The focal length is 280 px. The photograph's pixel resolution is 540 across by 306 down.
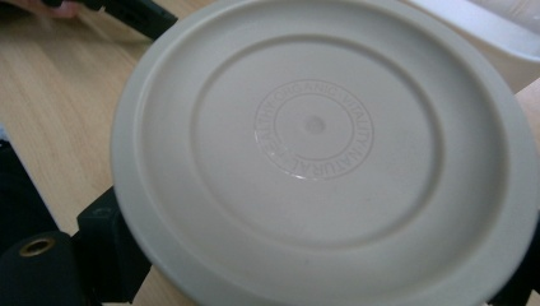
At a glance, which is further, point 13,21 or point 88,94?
point 13,21

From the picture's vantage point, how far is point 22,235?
17.6cm

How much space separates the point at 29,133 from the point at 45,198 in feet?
0.156

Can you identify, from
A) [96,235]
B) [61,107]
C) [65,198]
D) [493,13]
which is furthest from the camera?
[493,13]

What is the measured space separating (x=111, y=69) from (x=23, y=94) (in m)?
0.055

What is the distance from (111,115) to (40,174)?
1.93 inches

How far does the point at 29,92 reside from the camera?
0.179 metres

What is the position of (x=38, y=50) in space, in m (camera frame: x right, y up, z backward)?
(-0.166, 0.074, -0.198)

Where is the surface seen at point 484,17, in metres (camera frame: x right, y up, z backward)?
(0.173, 0.109, -0.221)

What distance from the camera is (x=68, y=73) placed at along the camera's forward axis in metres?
0.188

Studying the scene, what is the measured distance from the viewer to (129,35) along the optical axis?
207 mm

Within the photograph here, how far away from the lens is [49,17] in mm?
215

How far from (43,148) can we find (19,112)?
1.39 inches

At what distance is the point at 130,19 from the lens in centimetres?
17.9

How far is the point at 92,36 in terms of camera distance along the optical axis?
206mm

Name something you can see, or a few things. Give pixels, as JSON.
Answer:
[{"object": "round cream lid", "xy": [319, 153]}]

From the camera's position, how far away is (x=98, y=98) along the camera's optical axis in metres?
0.177

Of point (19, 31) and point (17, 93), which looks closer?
point (17, 93)
